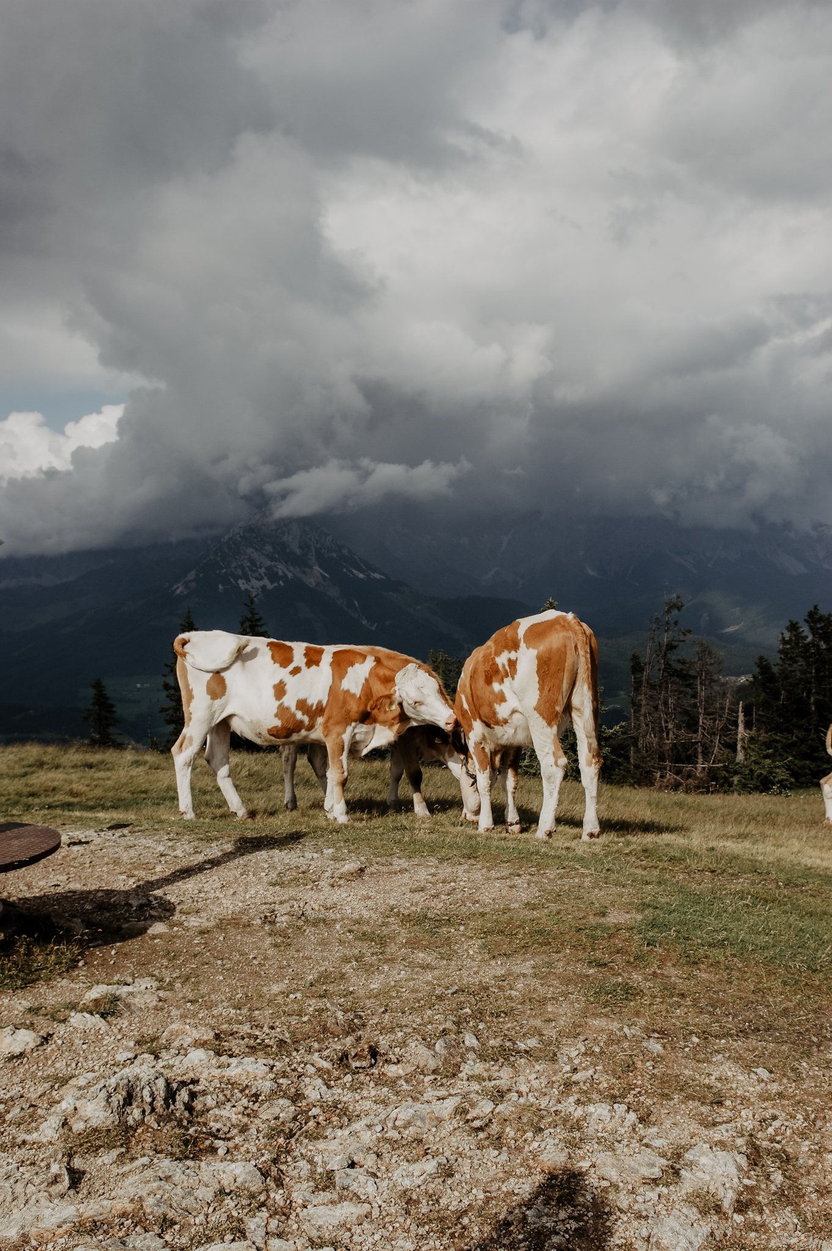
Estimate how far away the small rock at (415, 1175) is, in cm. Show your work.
Edge pixels: (392, 1179), (437, 1170)
Actual size ~ 26.1 cm
Size in the image = sqrt((437 - 392)**2 + (1179 - 1170)**2) = 46 px
Focal length ~ 710 px
Distance from the camera = focal length * actual size / size in the image = 710 * 26.1 / 46 = 402.8 cm
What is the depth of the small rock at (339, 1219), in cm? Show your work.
Edge pixels: (303, 1225), (369, 1204)
Actual size ~ 36.3 cm
Size in the image = sqrt((369 - 303)**2 + (1225 - 1204)**2) = 69 px
Distance from the camera = focal length * actual size / size in the image = 710 * 36.3 / 69 = 373.5 cm
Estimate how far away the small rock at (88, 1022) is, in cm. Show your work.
Edge pixels: (68, 1021), (107, 1023)
Actual size ~ 32.1 cm
Size in the image = sqrt((107 - 68)**2 + (1023 - 1021)**2) = 39 px
Distance from the camera = focal length * actual size / size in the image = 710 * 32.1 / 39 = 584.4 cm
